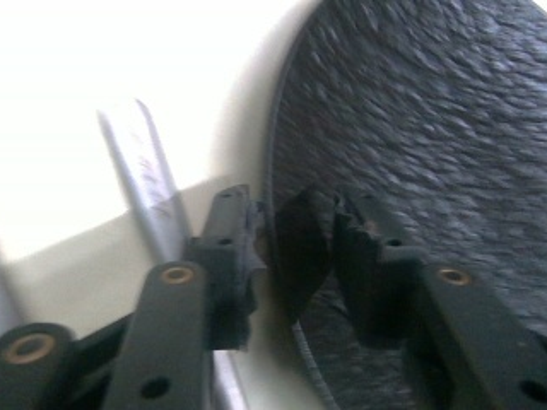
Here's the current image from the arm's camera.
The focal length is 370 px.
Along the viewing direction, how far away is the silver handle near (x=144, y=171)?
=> About 11.0 cm
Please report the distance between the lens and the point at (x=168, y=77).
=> About 11.9 cm
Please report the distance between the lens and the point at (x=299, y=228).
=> About 10.5 cm
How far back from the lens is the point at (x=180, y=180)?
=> About 11.4 cm
